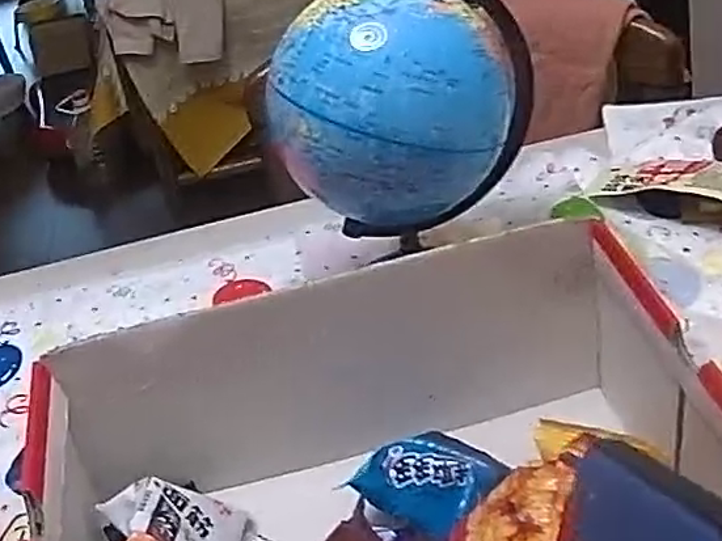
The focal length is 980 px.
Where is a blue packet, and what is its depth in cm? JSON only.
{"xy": [429, 484], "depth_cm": 42.4}
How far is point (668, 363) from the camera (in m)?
0.390
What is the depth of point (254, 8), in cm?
207.8
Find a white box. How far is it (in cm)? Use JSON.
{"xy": [261, 401], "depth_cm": 48.2}
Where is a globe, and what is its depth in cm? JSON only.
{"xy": [400, 88], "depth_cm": 48.7}
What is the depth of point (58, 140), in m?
2.786
